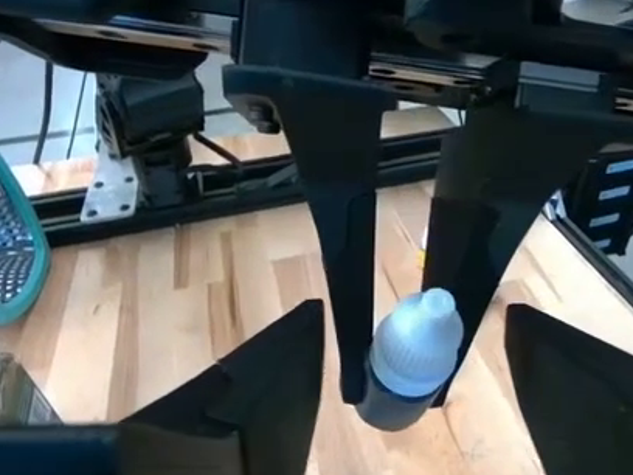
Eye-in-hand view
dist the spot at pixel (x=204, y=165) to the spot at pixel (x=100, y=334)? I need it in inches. ~8.2 inches
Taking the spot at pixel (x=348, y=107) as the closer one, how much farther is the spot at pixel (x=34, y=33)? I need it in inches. Looks like 0.8 inches.
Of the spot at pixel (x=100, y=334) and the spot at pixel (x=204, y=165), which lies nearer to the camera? That would be the spot at pixel (x=100, y=334).
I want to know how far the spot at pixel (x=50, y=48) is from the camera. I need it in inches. Close to 4.8 inches.
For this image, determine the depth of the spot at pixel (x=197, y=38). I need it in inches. It's 4.3 inches away.
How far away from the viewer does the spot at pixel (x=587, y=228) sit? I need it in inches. 25.5 inches, roughly.
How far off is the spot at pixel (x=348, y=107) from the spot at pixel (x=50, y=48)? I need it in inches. I get 3.0 inches.
